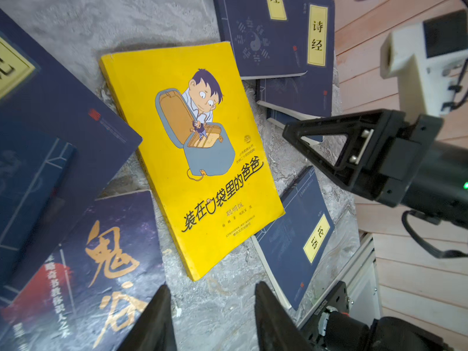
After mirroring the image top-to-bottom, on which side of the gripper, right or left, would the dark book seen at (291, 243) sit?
Right
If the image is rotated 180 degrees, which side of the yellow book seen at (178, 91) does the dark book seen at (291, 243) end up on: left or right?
Left
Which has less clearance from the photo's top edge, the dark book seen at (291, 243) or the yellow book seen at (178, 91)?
The yellow book
